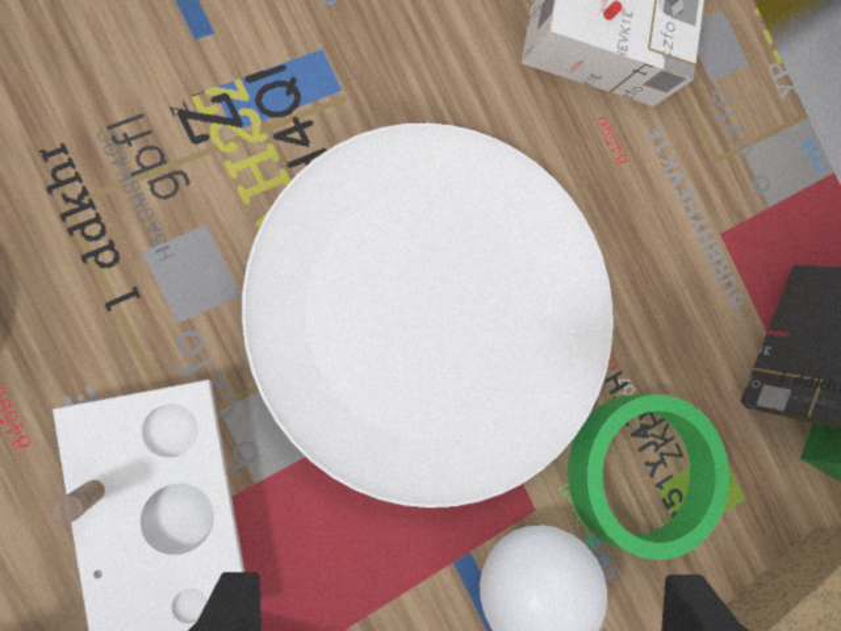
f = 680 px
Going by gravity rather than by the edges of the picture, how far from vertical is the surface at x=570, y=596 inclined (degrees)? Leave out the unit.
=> 80
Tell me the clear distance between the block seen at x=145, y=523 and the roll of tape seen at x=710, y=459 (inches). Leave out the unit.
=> 7.5
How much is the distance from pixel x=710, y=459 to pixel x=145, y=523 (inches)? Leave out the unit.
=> 12.6
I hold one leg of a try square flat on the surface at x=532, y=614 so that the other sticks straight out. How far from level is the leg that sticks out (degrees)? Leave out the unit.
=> 55
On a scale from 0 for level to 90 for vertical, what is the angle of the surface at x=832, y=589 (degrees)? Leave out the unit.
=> 0
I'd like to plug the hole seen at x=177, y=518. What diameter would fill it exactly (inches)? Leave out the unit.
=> 1.3
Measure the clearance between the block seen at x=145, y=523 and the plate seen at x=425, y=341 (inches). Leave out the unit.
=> 0.8
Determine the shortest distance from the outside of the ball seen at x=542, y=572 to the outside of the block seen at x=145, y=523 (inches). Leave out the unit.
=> 4.7
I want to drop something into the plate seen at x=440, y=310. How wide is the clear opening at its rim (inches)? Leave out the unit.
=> 8.3
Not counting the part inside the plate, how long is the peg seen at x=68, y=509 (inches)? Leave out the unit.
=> 1.9
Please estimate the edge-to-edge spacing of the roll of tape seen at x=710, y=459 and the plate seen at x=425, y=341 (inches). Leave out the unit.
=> 0.3
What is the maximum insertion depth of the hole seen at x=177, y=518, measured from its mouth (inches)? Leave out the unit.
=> 0.6
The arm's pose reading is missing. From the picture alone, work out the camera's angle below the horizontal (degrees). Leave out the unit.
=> 74
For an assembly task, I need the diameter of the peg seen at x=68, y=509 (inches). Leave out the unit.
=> 0.4
